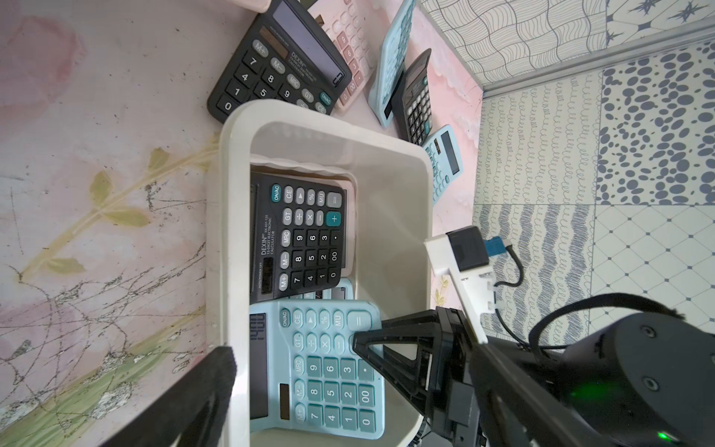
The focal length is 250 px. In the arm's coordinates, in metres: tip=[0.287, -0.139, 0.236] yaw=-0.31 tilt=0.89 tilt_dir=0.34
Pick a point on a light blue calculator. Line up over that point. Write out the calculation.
Light blue calculator: pixel (329, 371)
Going straight down, the gripper lands at: (200, 275)
Error right in the picture ≈ 0.088 m
Error up in the picture ≈ -0.086 m
Picture right, in the arm's axes = (cos(yaw), sin(yaw)) = (cos(-0.31), sin(-0.31)) = (0.952, -0.305)
Picture up, in the arm's axes = (-sin(yaw), cos(yaw)) = (0.305, 0.952)
Move = error right × picture right + error up × picture up = 0.088 × (0.952, -0.305) + (-0.086) × (0.305, 0.952) = (0.058, -0.109) m
Goal = tip + move = (0.287, -0.139) + (0.058, -0.109) = (0.345, -0.248) m
Length of the move = √(0.058² + (-0.109)²) = 0.123 m
Lined up to begin with (within 0.02 m)? 0.123 ≥ 0.02, so no
